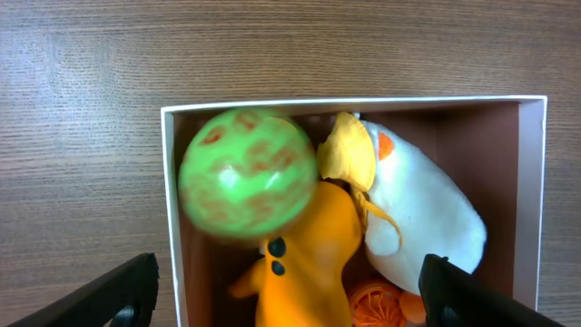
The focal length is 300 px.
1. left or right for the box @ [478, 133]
right
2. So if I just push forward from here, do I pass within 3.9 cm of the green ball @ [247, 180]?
yes
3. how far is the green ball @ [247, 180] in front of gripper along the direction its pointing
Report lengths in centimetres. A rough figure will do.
5 cm
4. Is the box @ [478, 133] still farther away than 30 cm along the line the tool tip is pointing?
no
